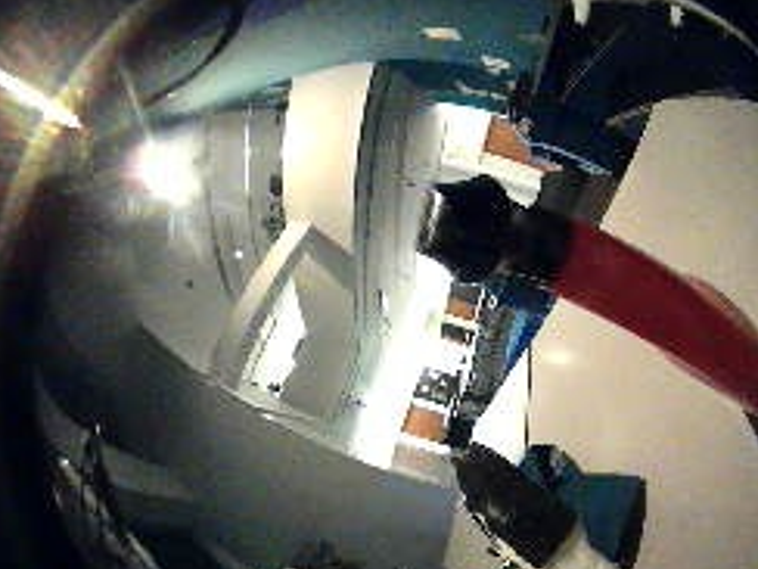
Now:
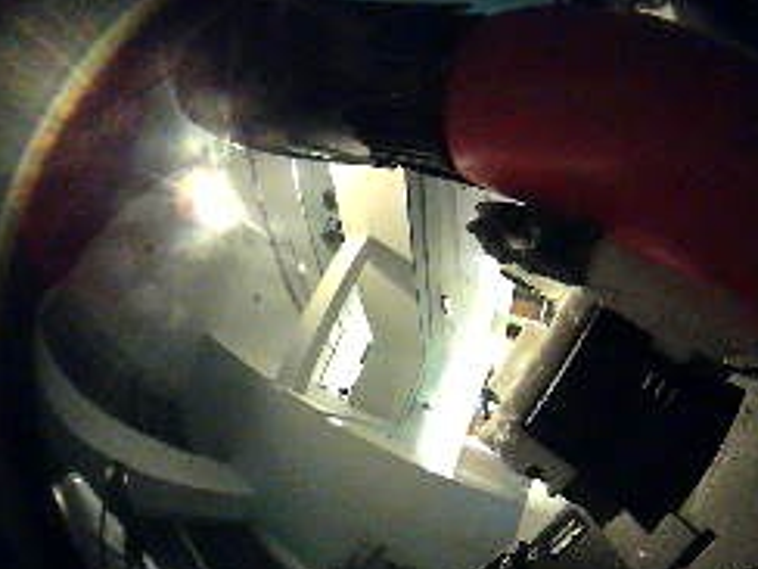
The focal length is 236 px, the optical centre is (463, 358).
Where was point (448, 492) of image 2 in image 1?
[391, 489]
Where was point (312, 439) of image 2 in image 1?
[250, 439]
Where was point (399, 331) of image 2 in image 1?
[333, 326]
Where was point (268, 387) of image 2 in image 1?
[202, 383]
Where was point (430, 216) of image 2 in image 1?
[375, 212]
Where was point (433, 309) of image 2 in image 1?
[368, 304]
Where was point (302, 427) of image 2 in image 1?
[239, 426]
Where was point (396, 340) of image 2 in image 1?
[329, 335]
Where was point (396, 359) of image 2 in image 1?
[329, 354]
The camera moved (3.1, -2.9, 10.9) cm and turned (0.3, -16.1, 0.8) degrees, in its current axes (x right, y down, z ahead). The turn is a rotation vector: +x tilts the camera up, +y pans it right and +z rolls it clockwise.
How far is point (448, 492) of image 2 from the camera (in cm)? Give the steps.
In image 1: (391, 489)
Lens distortion: too large to triangulate
Estimated depth ≈ 201.0 cm
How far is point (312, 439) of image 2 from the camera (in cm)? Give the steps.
In image 1: (250, 439)
Lens distortion: too large to triangulate
Estimated depth ≈ 224.7 cm
